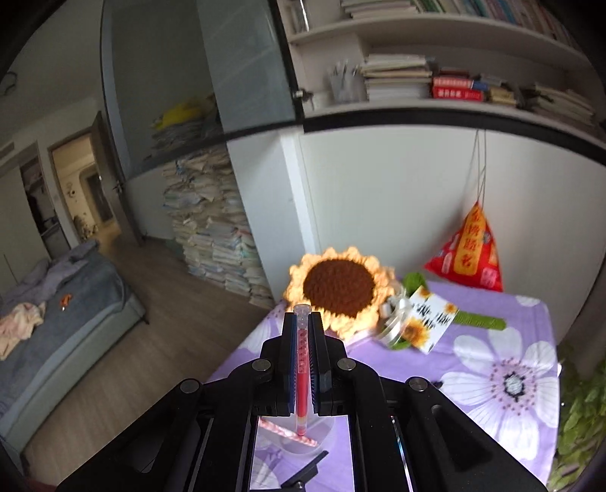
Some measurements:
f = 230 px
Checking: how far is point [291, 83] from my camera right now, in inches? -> It's 21.2 inches away.
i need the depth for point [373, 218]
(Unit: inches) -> It's 25.7 inches away.
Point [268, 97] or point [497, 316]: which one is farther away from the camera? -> Point [268, 97] lies farther out.
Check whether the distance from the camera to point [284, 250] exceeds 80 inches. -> no
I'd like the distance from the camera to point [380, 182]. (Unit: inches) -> I'd estimate 22.9 inches.
